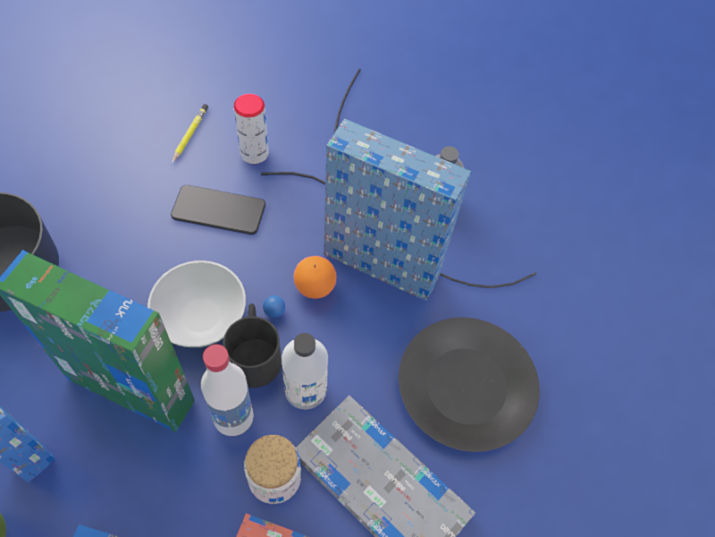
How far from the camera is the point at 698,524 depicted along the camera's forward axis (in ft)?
3.43

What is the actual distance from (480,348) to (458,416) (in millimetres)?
121

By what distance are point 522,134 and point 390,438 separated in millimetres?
670

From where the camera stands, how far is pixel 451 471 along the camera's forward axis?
1066 millimetres

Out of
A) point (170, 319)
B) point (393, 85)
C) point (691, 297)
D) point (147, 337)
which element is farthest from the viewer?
point (393, 85)

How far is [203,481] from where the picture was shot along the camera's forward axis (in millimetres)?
1039

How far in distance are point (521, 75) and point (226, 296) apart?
0.77 meters

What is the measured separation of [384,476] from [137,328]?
1.387 ft

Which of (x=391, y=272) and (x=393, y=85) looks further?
(x=393, y=85)

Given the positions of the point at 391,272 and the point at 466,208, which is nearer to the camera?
the point at 391,272

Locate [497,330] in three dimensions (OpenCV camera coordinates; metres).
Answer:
(0.226, 0.100, 1.162)

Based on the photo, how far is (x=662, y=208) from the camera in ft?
4.36

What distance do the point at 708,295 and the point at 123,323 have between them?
0.96 meters

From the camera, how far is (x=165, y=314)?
1.15m

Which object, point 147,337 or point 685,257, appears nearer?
point 147,337

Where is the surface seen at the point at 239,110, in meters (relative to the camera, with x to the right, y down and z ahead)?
(-0.199, -0.266, 1.217)

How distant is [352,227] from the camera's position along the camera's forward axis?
112.9 cm

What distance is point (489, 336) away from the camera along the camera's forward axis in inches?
45.79

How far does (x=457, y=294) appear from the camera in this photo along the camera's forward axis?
1.22 metres

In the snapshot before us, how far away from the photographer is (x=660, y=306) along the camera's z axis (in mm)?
1225

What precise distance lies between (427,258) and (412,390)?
20.5cm

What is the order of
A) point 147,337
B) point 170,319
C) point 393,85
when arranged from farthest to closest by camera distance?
1. point 393,85
2. point 170,319
3. point 147,337

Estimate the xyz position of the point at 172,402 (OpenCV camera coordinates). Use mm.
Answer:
(-258, 187, 1007)
